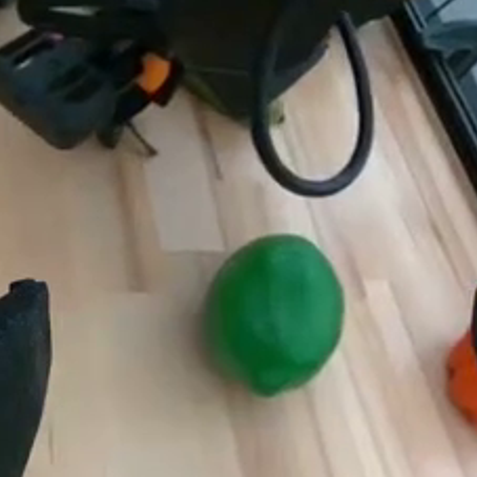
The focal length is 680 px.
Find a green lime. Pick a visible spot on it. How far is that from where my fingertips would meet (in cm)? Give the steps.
Where the fingertips would meet: pixel (276, 309), depth ≈ 10.9 cm
Green lime: pixel (276, 314), depth ≈ 31.7 cm
Forward = object depth − fingertip depth = 31.7 − 10.9 = 20.8 cm
Right of the fingertips ≈ 2.0 cm
Down from the fingertips ≈ 3.7 cm
Total distance = √(forward² + right² + down²) = √(20.8² + 2.0² + 3.7²) = 21.2 cm
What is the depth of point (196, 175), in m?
0.421
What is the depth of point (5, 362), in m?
0.085
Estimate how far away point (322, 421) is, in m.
0.363
